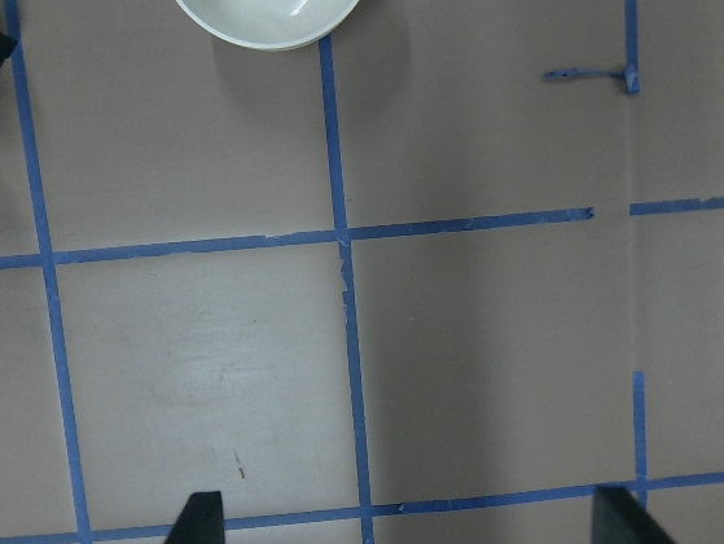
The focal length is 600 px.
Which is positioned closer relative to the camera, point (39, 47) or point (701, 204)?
point (39, 47)

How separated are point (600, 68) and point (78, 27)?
40.8 cm

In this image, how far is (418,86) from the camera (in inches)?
18.81

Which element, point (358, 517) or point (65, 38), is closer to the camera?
point (65, 38)

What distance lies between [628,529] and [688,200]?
17.35 inches

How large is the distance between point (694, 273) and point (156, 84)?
0.461m

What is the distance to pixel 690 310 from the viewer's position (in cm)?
50.2

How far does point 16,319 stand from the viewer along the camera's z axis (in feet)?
1.581

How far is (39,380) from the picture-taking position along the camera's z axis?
0.487m

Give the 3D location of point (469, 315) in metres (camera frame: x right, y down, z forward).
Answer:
(0.089, 0.036, 0.496)

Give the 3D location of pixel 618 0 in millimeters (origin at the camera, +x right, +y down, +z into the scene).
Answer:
(201, -213, 477)

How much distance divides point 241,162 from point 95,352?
0.643ft

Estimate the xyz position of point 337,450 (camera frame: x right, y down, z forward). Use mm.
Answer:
(-21, 150, 502)

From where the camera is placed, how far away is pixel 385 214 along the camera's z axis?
1.594 feet

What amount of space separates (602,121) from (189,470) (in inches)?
17.46

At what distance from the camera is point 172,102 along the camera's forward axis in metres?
0.472

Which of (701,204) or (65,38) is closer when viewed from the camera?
(65,38)

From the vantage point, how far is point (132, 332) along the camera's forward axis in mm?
487

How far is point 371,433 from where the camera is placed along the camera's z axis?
0.502 meters

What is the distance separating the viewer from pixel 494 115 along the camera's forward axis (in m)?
0.482

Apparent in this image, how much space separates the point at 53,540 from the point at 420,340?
354mm
